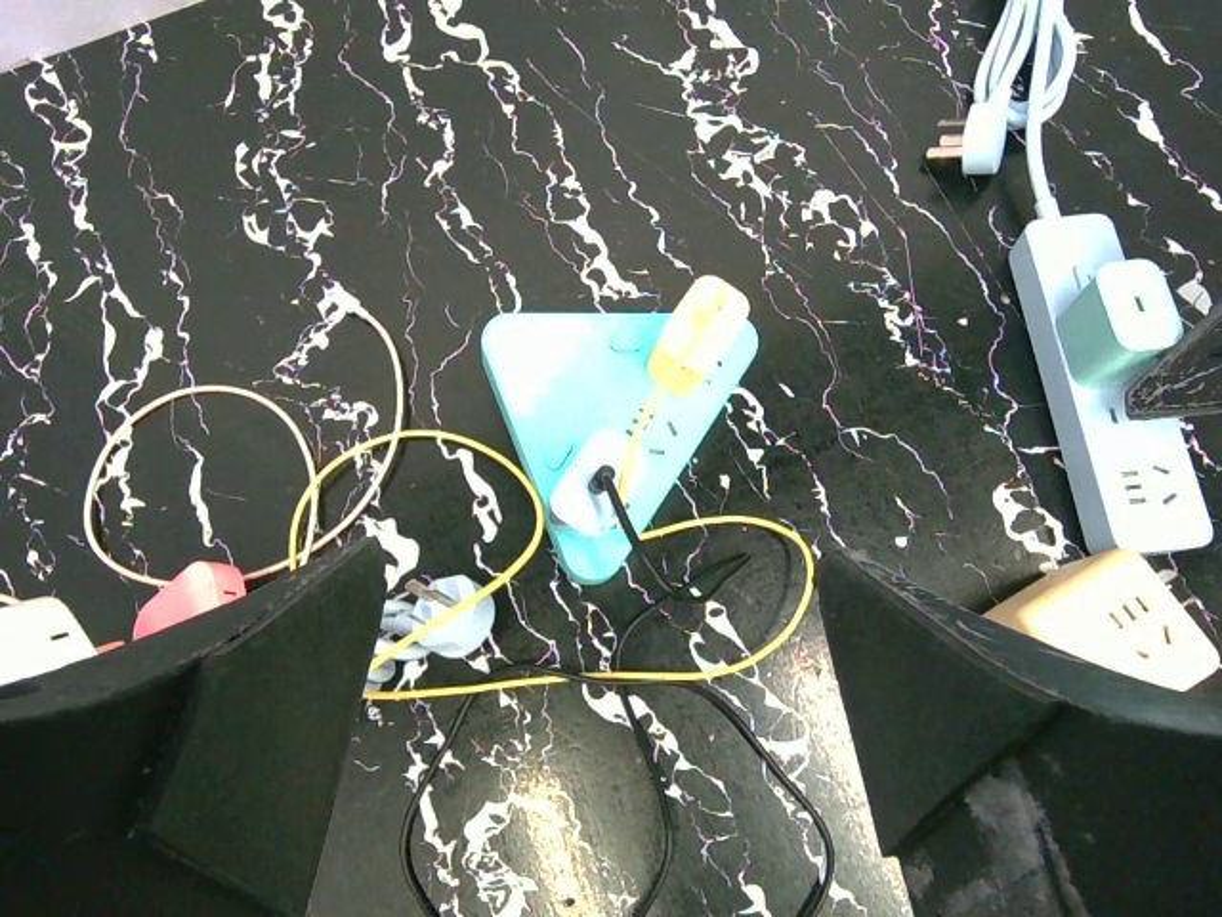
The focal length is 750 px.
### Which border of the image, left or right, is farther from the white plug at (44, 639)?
right

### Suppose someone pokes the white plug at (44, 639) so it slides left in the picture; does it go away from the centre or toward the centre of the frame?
away from the centre

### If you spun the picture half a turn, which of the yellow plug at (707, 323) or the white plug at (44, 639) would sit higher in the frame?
the white plug

